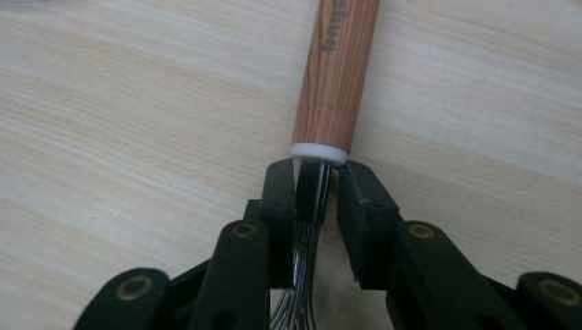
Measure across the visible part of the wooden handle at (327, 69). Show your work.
Actual span ≈ 1.7 cm
Edge pixels: (306, 65), (364, 76)
Span in the image = √((364 − 306)² + (76 − 65)²) = 59 px
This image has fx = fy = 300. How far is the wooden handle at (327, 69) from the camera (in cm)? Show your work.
Depth = focal length × actual span ÷ span in the image = 300 × 1.7 ÷ 59 = 8.6 cm
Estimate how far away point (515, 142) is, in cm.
10.6
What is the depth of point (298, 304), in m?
0.087
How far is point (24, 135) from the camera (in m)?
0.134
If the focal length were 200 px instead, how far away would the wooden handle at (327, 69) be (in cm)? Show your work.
Depth = focal length × actual span ÷ span in the image = 200 × 1.7 ÷ 59 = 5.8 cm
